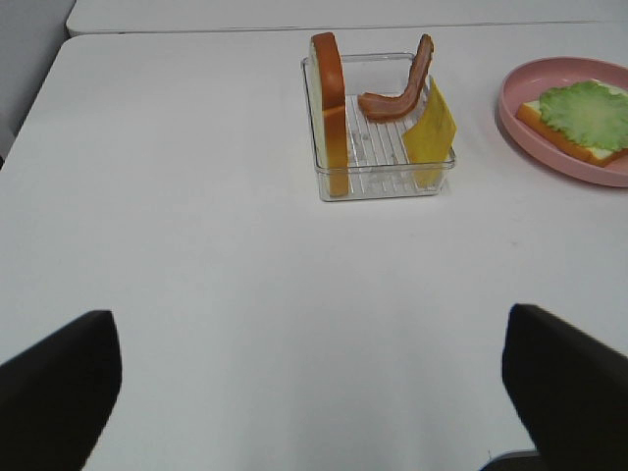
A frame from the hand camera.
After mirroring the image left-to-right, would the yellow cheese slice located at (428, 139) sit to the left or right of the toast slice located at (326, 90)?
left

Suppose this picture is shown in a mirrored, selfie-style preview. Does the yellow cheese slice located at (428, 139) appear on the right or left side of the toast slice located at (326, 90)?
left

